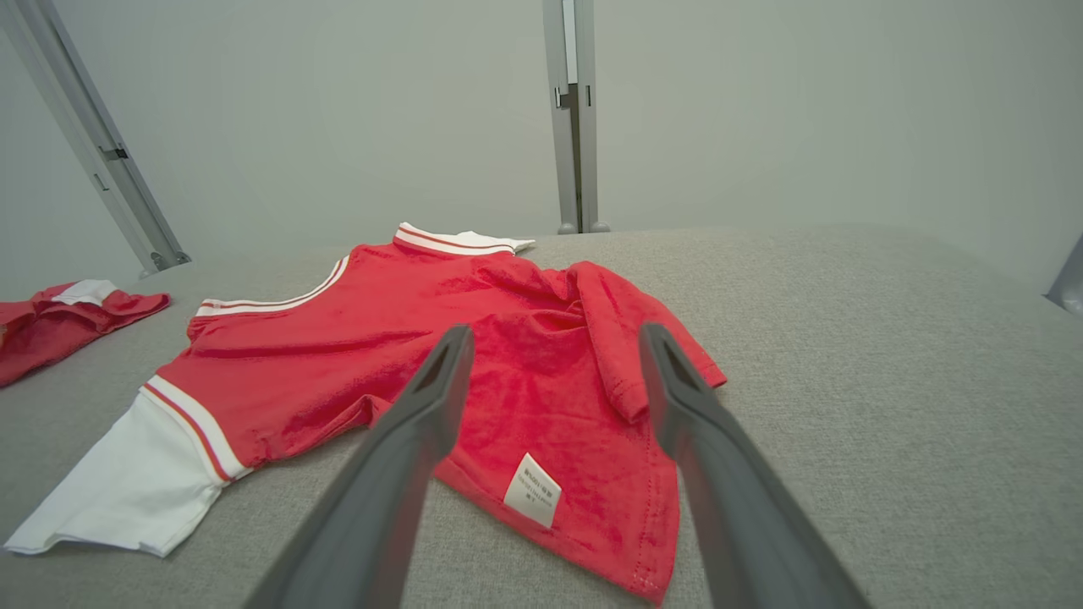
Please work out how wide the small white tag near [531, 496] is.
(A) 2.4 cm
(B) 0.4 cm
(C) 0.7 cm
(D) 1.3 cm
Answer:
(A) 2.4 cm
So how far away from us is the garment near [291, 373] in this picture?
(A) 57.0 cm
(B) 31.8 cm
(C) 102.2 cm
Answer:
(B) 31.8 cm
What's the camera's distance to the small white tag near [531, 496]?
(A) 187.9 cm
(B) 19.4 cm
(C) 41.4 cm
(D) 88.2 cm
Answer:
(B) 19.4 cm
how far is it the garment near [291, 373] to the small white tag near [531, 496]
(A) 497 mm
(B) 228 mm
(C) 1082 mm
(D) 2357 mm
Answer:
(B) 228 mm
